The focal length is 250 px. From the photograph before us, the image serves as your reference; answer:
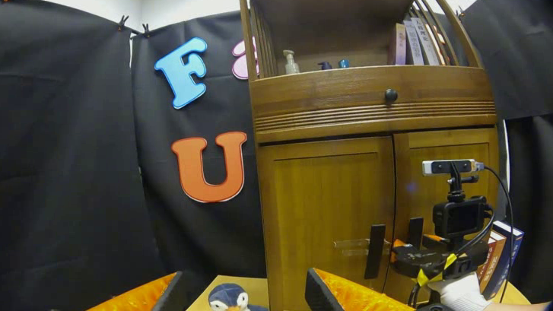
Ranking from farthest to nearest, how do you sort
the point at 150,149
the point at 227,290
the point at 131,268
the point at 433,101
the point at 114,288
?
the point at 150,149, the point at 131,268, the point at 114,288, the point at 227,290, the point at 433,101

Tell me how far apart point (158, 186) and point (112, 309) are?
909mm

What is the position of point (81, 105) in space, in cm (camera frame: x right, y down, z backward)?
(-67.3, -21.6, -63.4)

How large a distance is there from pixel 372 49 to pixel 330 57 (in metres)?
0.16

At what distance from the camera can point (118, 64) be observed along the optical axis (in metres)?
0.80

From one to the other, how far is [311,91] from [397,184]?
261 mm

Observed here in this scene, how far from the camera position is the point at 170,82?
2.995 ft

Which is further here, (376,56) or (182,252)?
(182,252)

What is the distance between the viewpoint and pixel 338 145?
447 mm

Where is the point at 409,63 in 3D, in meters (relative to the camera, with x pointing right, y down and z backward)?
(0.393, -0.304, -0.587)

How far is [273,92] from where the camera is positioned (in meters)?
0.47

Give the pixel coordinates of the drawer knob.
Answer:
(390, 95)

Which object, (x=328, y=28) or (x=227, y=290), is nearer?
(x=227, y=290)

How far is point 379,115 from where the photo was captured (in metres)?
0.43

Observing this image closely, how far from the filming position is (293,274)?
48.6 cm

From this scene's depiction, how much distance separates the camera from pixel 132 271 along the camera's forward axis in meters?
0.69

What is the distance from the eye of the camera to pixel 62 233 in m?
0.49

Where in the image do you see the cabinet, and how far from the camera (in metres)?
[373,119], 0.429 metres

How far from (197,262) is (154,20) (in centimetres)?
136.5
